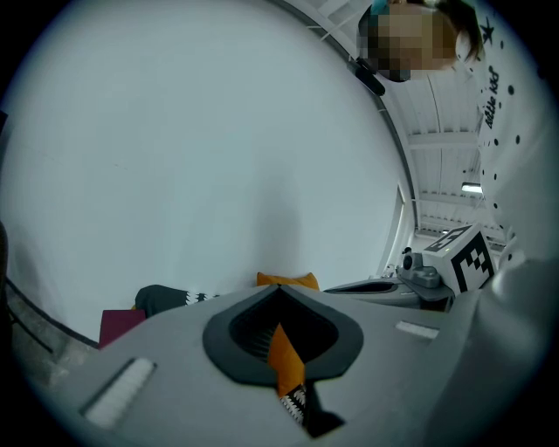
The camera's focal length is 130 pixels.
What's nearer the camera in this picture, the surface at (x=370, y=266) or the surface at (x=293, y=251)?
Answer: surface at (x=293, y=251)
How much more depth does the surface at (x=377, y=233) have than the surface at (x=349, y=114) (inches)? Round it. Number only.
Answer: 19
Which would the camera see as farther away: the surface at (x=366, y=267) or the surface at (x=200, y=216)?
Answer: surface at (x=366, y=267)
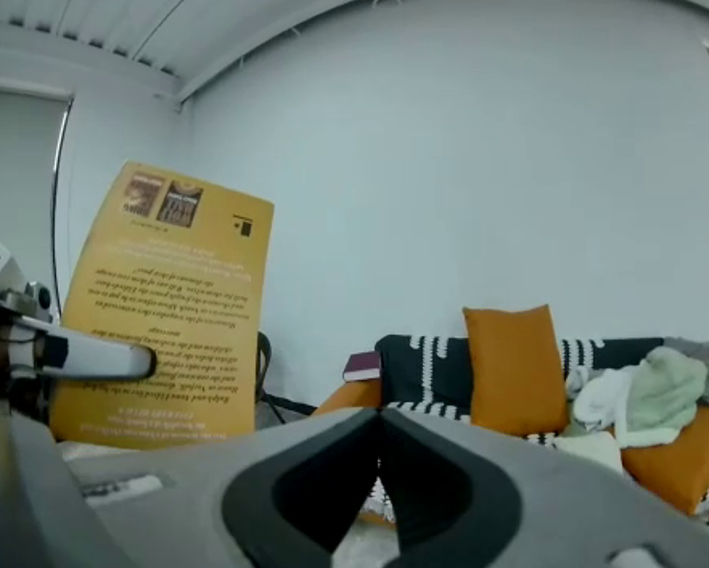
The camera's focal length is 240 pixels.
What's nearer the camera in this picture, the surface at (x=351, y=105) or the surface at (x=309, y=391)?
Answer: surface at (x=351, y=105)
How much more depth does the surface at (x=330, y=343) have than the surface at (x=386, y=127) (inches)? Round it. Number only.
Answer: 10
